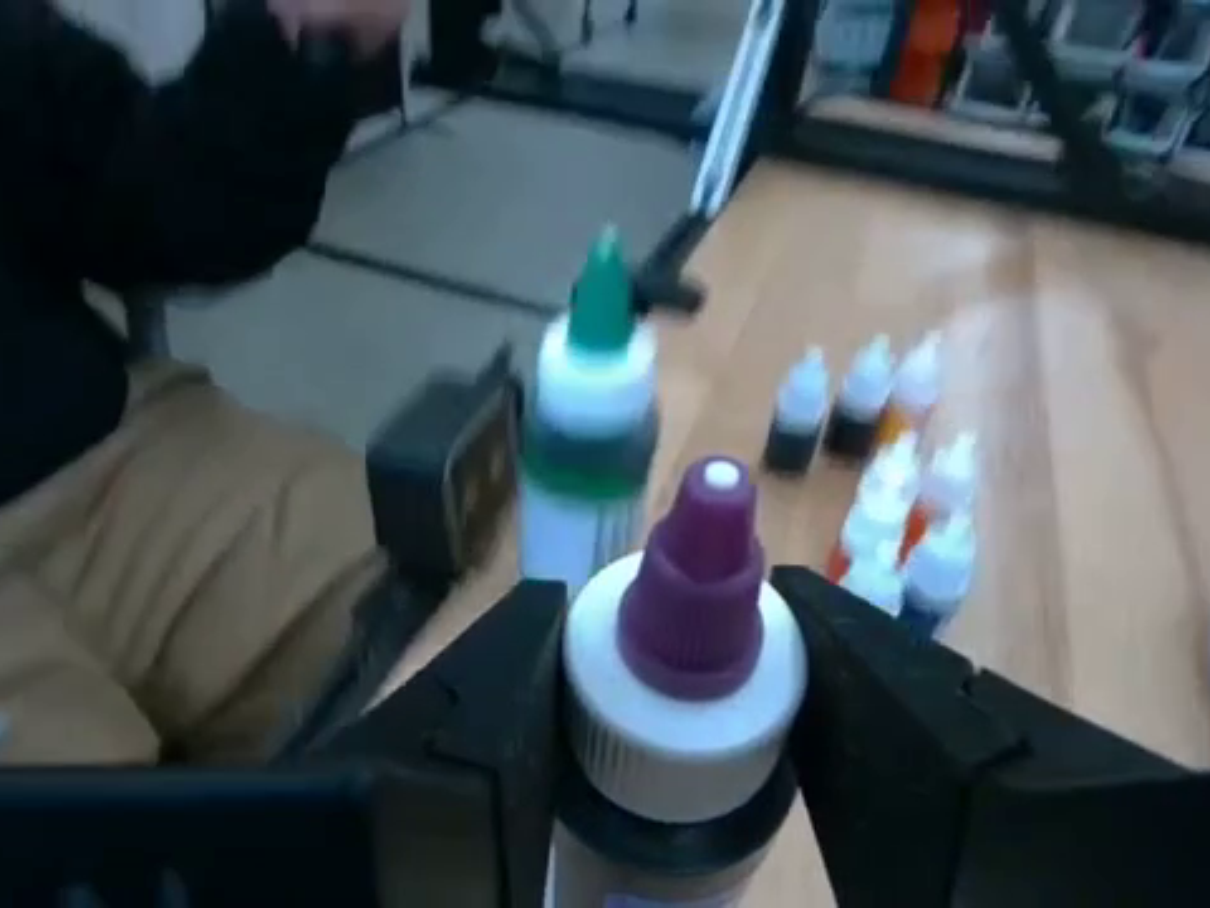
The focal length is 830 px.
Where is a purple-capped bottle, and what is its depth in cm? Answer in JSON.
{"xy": [684, 651], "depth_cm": 8.1}
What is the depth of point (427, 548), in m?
0.24
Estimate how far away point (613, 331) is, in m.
0.19
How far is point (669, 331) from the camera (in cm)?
38.5
